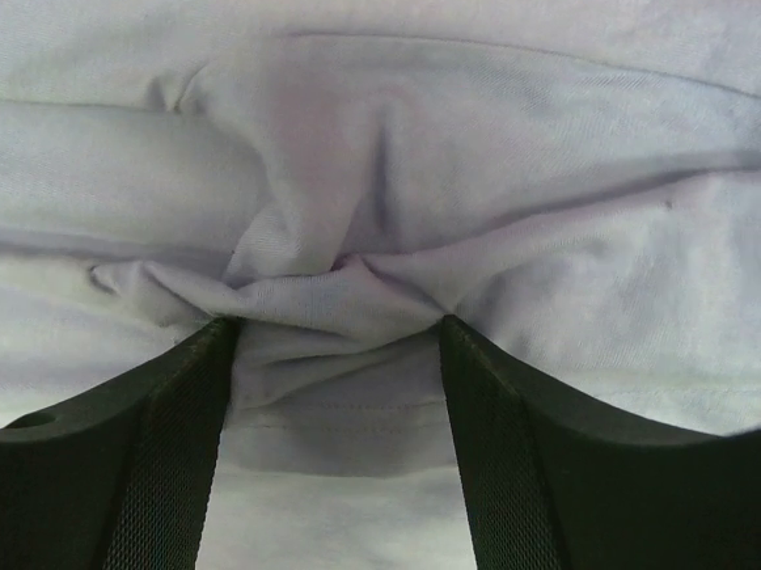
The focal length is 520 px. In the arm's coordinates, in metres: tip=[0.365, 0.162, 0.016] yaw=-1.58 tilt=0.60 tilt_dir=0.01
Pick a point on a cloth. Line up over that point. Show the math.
Cloth: pixel (339, 144)
Where the gripper would land: (337, 327)
Gap right in the image ≈ 0.001 m
Gap up in the image ≈ 0.051 m
Image right, in the arm's axes = (cos(yaw), sin(yaw)) = (cos(-1.58), sin(-1.58)) = (-0.009, -1.000)
Image up, in the arm's axes = (-sin(yaw), cos(yaw)) = (1.000, -0.009)
Move = gap right · image right + gap up · image up = 0.001 · (-0.009, -1.000) + 0.051 · (1.000, -0.009) = (0.051, -0.001) m
New position = tip + move = (0.365, 0.162) + (0.051, -0.001) = (0.416, 0.161) m
Distance to move = √(0.051² + (-0.001)²) = 0.051 m
Lined up before moving (within 0.02 m)? 0.051 ≥ 0.02, so no
